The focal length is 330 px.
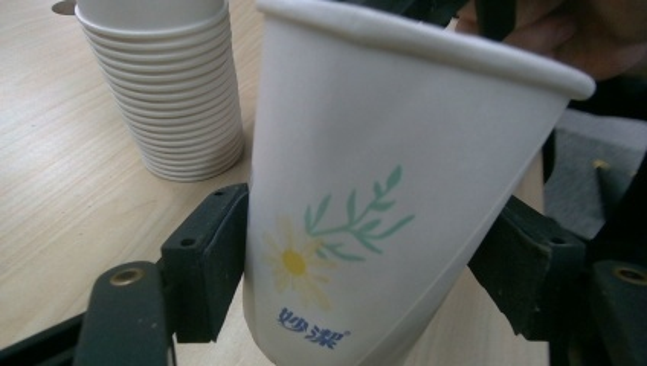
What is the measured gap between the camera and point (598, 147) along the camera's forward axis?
126.0 cm

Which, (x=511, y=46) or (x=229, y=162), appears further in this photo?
(x=229, y=162)

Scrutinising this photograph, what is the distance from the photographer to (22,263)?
6.92 inches

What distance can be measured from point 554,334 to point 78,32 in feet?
1.480

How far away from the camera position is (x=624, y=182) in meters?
1.137

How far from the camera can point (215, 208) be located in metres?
0.081

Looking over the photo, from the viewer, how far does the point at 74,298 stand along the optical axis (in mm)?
167

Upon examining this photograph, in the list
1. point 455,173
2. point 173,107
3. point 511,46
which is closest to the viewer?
point 455,173

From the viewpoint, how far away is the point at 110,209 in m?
0.203

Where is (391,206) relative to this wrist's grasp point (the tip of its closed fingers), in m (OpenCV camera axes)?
(0.002, -0.004, -0.059)

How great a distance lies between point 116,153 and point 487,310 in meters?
0.262

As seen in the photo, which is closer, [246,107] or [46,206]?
[46,206]

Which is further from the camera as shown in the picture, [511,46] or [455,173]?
[511,46]

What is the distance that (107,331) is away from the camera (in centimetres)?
5.1

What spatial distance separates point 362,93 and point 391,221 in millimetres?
22

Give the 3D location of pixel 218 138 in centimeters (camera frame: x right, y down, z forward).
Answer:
(-6.6, -2.9, 21.0)

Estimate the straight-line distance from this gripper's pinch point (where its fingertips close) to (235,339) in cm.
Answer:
9.9

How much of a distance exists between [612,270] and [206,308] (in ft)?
0.265

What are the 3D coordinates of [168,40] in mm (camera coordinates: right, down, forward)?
(-73, -67, 154)

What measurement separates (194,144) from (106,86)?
15.2cm

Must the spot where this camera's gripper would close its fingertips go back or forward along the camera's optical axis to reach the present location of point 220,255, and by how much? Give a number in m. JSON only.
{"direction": "back", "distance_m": 0.040}

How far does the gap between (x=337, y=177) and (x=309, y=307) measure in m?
0.029

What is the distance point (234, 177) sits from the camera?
0.229m

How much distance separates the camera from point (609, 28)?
0.455 feet

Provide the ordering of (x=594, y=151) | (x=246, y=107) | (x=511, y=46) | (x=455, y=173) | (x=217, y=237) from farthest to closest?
(x=594, y=151)
(x=246, y=107)
(x=511, y=46)
(x=217, y=237)
(x=455, y=173)

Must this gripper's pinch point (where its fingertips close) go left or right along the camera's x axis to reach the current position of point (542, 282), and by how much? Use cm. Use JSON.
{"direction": "right", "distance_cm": 3.6}

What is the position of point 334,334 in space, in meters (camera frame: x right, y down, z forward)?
(0.002, 0.031, 0.067)
